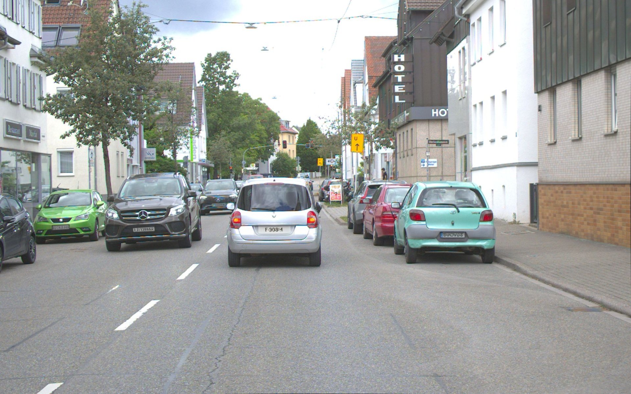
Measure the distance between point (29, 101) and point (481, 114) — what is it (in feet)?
52.2

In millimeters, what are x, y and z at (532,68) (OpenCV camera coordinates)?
(6053, -3438, 31160)

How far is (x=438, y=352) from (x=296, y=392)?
98.7 inches

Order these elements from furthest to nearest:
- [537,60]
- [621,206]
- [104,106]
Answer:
[104,106]
[537,60]
[621,206]

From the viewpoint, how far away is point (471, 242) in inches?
795

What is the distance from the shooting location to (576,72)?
2501 cm

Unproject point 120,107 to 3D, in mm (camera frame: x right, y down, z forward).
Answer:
(-6772, -2990, 39484)

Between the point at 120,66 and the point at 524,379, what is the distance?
31.7m

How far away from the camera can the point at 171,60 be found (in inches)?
1542

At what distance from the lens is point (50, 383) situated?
8890 mm

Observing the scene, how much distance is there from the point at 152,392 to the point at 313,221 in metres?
11.0

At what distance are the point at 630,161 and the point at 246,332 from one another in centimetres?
1208

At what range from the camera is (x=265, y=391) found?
27.7 feet

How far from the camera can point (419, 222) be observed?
20.3m

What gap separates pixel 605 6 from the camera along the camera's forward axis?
22.8 m

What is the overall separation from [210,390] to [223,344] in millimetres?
2196

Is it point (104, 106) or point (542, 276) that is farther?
point (104, 106)

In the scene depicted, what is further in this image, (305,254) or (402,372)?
(305,254)

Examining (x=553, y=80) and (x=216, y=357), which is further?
(x=553, y=80)

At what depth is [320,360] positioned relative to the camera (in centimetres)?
978

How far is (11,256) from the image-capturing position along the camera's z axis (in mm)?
20533

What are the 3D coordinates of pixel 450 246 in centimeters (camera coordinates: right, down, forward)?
(246, 95, 2025)

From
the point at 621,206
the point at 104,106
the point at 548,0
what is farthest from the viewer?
the point at 104,106
